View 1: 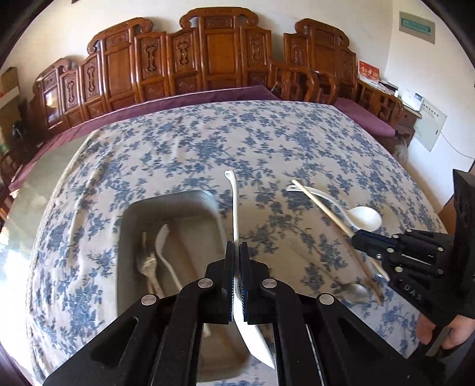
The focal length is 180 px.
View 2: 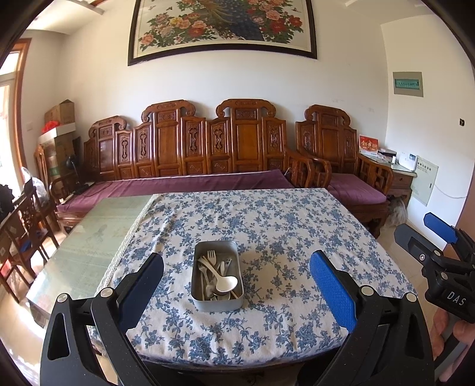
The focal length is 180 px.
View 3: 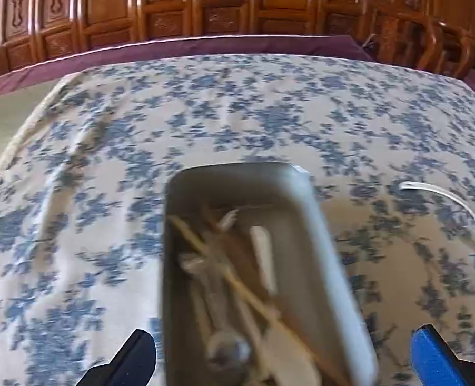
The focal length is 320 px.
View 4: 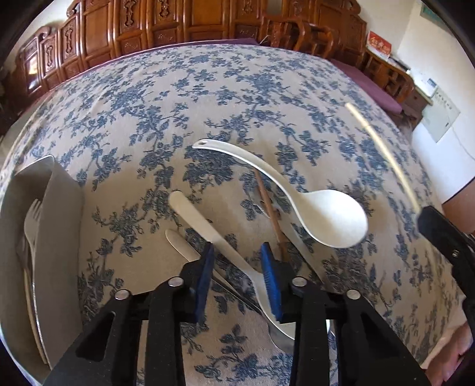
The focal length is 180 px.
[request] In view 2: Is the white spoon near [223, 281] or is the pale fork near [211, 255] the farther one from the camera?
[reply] The pale fork.
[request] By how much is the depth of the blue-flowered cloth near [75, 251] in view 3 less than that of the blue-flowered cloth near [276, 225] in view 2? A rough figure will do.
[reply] 41 cm.
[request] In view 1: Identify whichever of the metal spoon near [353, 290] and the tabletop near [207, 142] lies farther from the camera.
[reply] The tabletop.
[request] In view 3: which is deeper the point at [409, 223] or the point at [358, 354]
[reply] The point at [409, 223].
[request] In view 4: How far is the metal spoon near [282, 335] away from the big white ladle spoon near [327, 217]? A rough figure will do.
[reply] 10 cm.
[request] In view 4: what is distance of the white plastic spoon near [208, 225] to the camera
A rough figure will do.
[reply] 14 cm.
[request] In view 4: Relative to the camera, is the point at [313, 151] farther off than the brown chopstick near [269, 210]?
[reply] Yes.
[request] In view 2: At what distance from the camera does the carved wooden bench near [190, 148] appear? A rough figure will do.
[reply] 152 cm.
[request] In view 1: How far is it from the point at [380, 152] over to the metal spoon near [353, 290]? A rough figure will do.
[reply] 46 cm.
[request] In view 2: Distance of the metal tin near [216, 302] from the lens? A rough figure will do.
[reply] 36 cm.
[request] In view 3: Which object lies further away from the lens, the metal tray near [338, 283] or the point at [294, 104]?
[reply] The point at [294, 104].
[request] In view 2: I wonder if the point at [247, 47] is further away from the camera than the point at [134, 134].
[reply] No.
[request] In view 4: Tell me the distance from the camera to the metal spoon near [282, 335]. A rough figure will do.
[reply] 10 cm.
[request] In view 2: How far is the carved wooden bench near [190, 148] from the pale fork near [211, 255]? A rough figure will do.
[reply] 121 cm.
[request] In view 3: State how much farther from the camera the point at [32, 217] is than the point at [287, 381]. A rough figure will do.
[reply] 14 cm.
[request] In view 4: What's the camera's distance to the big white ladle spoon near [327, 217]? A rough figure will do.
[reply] 14 cm.
